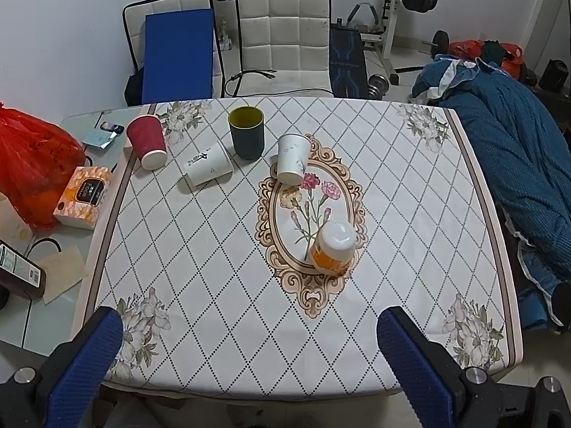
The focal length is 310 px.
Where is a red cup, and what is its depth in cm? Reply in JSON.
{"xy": [147, 141], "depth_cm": 64.0}
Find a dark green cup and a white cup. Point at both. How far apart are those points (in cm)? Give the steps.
Dark green cup: pixel (247, 131), depth: about 58.7 cm
White cup: pixel (293, 157), depth: about 59.2 cm
Difference across the image: about 10.1 cm
Depth difference = 59.2 - 58.7 = 0.5 cm
Distance = sqrt(difference across the image^2 + depth difference^2) = sqrt(10.1^2 + 0.5^2) = 10.1 cm
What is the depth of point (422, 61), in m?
2.039
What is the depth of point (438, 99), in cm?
144.1
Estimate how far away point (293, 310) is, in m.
0.501
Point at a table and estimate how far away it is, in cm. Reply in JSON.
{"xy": [194, 278], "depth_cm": 54.3}
